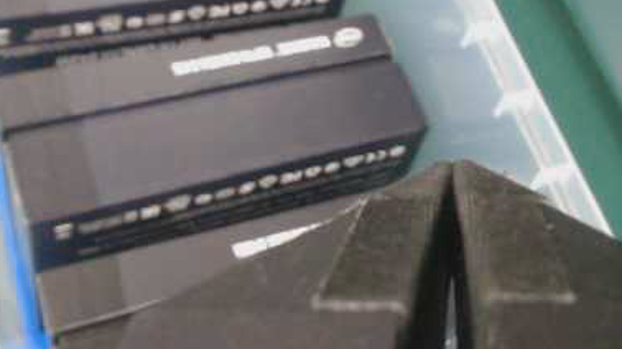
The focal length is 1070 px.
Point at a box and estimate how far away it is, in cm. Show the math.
Pixel: (111, 181)
Edge pixels: (12, 204), (418, 105)
Apparent size = sqrt((418 - 12)^2 + (204 - 105)^2) = 418 px
Actual size ≈ 14.4 cm
Depth = focal length * actual size / apparent size = 1070 * 14.4 / 418 = 36.9 cm
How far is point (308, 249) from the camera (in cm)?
10.3
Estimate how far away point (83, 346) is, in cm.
31.7
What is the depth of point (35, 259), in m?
0.345
